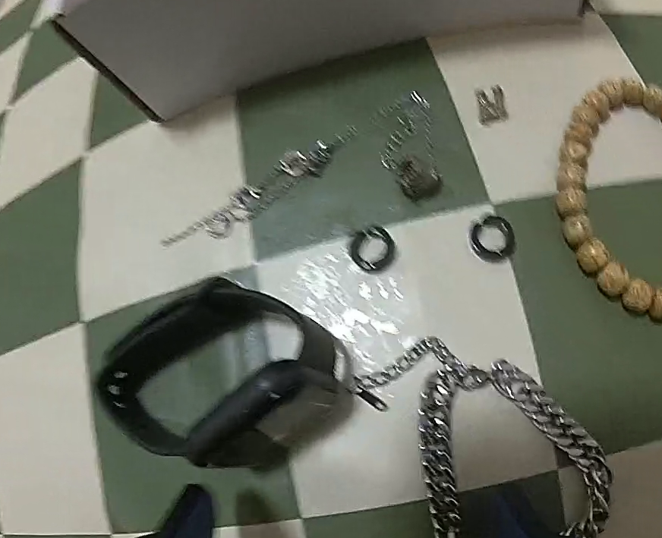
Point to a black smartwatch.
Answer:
(225,390)

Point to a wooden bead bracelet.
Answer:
(642,200)

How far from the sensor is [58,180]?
0.180m

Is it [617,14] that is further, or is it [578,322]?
[617,14]

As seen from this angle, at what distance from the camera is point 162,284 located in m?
0.148

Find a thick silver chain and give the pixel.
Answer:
(438, 448)

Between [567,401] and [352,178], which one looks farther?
[352,178]

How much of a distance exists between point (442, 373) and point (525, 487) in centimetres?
3.9

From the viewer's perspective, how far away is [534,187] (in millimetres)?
128

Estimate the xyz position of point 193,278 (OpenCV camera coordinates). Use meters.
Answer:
(-0.044, 0.002, 0.146)

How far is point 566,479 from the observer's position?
102mm

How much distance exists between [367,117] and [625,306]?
3.85 inches

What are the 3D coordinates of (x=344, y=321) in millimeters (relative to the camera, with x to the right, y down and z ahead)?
(4, 15, 130)

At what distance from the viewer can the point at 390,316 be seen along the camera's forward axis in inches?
5.00

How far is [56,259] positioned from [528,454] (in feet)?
0.597

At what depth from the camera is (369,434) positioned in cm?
11.9

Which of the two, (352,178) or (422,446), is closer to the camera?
(422,446)

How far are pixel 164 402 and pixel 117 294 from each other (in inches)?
1.73

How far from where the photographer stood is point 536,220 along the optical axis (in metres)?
0.125

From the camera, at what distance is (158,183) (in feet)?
0.531

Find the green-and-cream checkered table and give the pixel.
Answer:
(650, 382)
